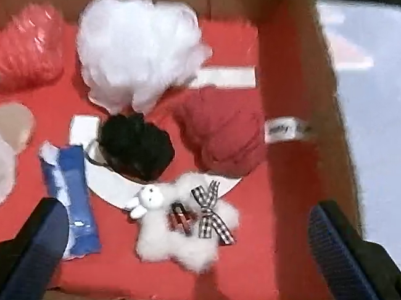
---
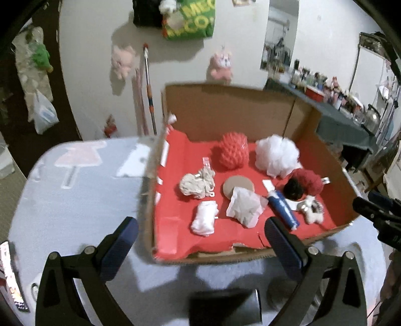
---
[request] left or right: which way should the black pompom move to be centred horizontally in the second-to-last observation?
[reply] right
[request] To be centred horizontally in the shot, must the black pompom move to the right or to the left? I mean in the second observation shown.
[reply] left
